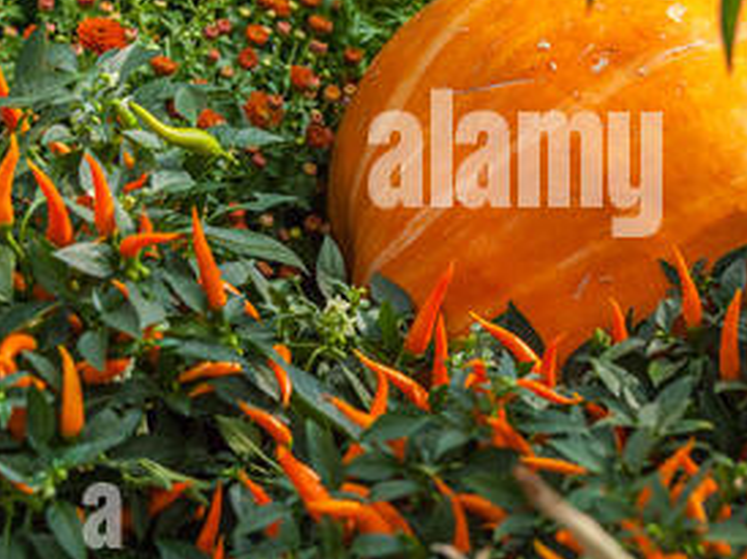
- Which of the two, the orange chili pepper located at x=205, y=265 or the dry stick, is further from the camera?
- The orange chili pepper
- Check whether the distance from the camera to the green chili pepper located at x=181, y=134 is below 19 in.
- No
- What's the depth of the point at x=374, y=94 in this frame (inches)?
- 55 in
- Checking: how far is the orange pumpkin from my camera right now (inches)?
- 51 in
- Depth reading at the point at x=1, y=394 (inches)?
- 38 in
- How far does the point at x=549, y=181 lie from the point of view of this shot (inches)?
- 50 in
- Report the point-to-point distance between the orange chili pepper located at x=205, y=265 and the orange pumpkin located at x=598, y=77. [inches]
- 14 in
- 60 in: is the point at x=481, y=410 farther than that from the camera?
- No
